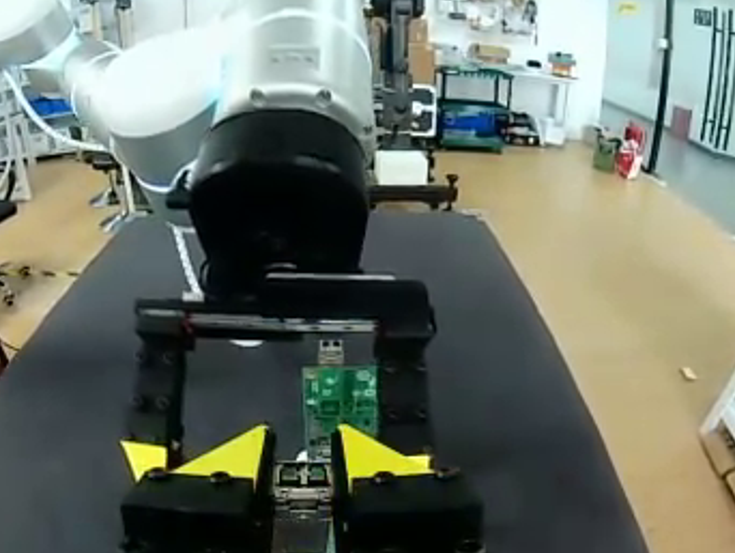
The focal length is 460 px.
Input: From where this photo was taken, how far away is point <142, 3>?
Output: Approximately 319.9 cm
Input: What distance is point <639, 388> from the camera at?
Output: Approximately 144.8 cm
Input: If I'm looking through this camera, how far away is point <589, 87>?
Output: Approximately 408.1 cm
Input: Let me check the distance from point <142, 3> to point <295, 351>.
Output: Approximately 418.2 cm
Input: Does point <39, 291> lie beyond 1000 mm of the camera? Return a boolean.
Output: True
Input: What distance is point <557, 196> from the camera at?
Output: Approximately 298.7 cm
